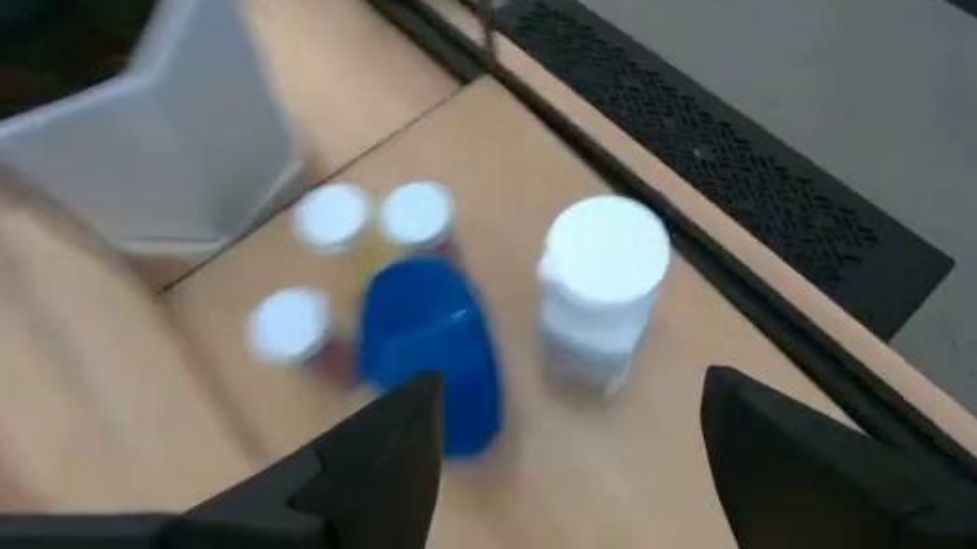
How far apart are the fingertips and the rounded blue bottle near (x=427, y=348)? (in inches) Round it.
3 in
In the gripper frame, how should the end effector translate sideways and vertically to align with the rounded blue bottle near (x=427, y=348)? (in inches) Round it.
left: 1 in, down: 1 in
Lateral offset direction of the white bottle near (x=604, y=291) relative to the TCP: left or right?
right
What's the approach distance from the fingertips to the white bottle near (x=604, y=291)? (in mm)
78 mm
